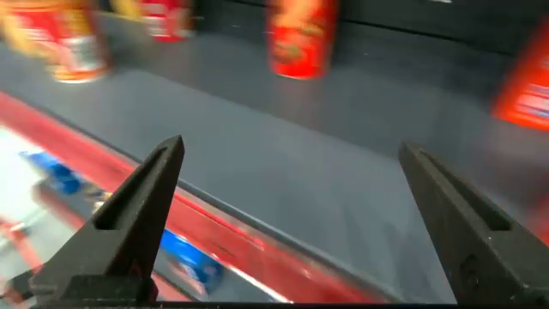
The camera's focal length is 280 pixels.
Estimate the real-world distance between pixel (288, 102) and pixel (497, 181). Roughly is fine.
around 9 inches
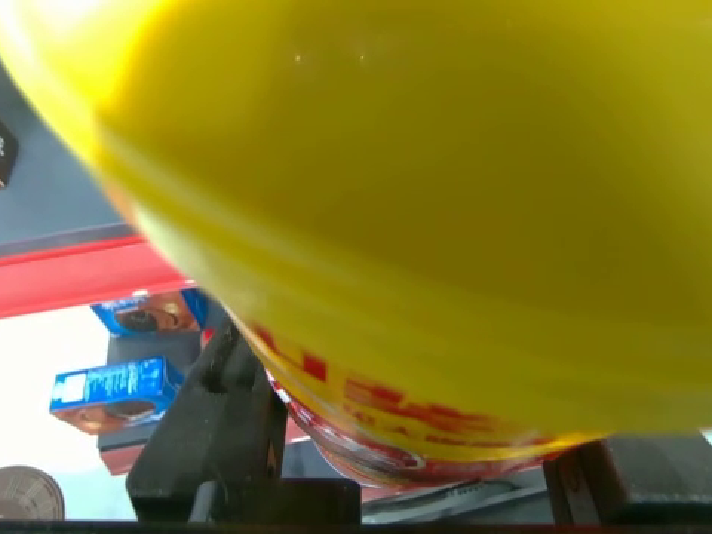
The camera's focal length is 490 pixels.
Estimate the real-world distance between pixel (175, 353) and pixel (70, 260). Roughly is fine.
around 16 inches
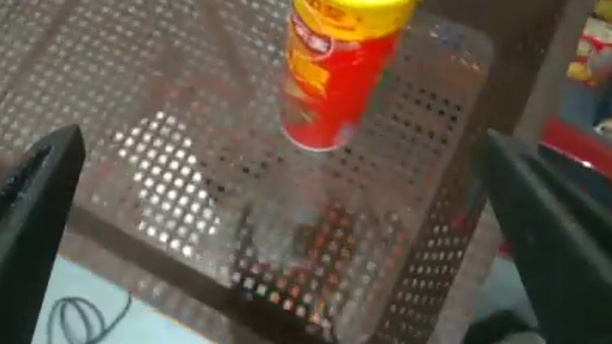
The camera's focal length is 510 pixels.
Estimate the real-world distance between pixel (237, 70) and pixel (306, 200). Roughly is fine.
around 5 inches
